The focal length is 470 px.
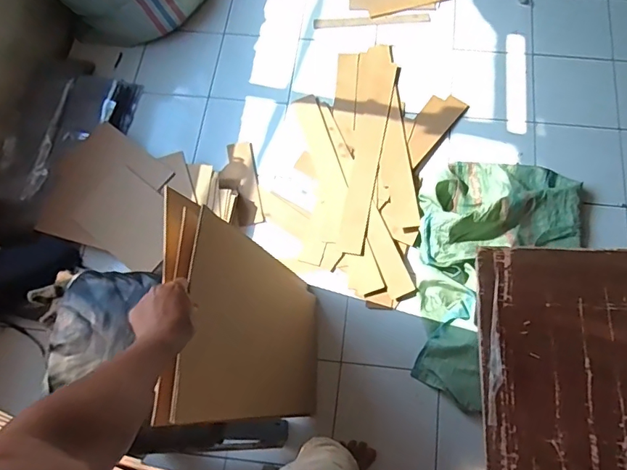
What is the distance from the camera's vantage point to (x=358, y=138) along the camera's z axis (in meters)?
1.74

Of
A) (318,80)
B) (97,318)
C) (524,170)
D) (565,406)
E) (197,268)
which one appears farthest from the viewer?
(318,80)

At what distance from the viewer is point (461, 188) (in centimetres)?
160.6

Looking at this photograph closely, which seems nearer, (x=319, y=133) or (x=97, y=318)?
(x=97, y=318)

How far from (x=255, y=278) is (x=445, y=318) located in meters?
0.61

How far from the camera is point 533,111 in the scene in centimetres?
173.4

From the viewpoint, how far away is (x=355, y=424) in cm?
142.6

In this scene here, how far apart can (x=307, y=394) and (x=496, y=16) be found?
1.66 metres

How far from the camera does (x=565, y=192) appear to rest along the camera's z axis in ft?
5.09

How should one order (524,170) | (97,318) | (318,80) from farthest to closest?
1. (318,80)
2. (524,170)
3. (97,318)

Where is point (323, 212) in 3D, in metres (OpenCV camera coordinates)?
(0.037, -0.081, 1.658)

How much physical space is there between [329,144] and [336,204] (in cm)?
24.2

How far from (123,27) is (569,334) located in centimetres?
197.9

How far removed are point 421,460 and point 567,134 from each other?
4.149 ft

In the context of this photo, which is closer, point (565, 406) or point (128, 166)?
point (565, 406)

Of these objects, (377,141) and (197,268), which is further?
(377,141)

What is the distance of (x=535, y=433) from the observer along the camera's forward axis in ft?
1.77

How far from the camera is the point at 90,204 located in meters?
1.68

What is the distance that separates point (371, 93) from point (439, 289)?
2.653 feet

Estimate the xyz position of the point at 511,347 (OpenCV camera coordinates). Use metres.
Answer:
(0.249, 0.140, 0.574)

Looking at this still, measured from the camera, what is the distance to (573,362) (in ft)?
1.83

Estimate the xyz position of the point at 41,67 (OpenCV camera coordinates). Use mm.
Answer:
(-1024, -633, 1868)

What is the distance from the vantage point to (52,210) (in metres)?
1.69
